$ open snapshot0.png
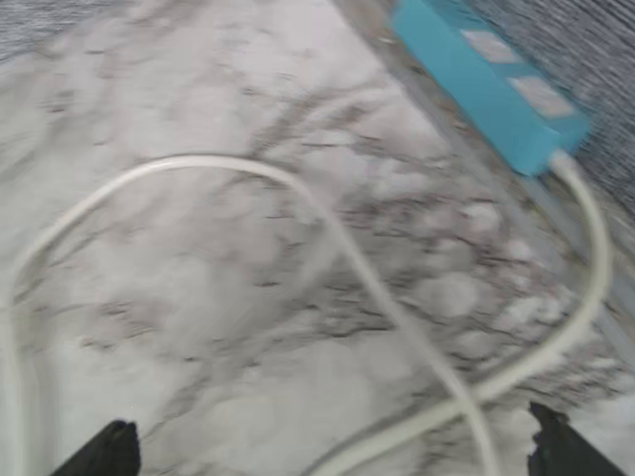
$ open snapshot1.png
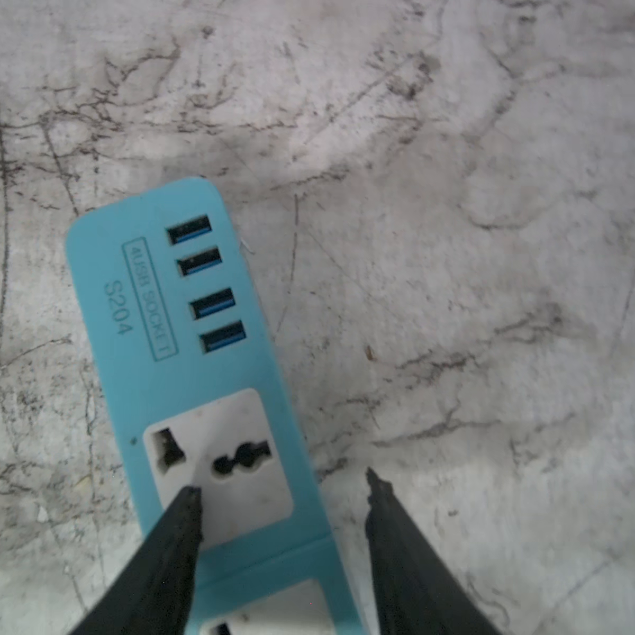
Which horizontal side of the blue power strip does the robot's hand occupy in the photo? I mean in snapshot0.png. Left.
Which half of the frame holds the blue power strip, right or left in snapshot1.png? Left.
